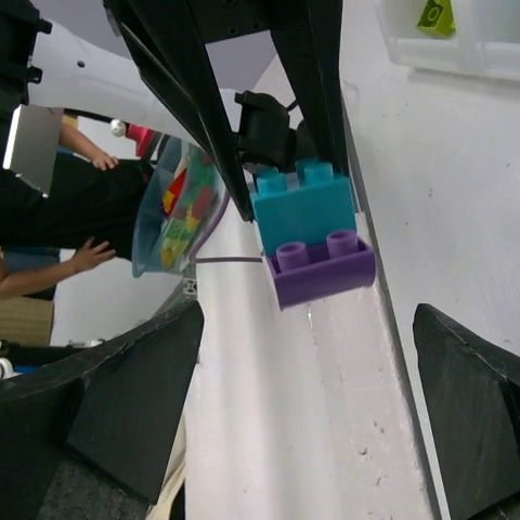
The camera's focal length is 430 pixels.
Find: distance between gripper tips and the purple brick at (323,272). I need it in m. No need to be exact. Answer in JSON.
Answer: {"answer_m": 0.03}
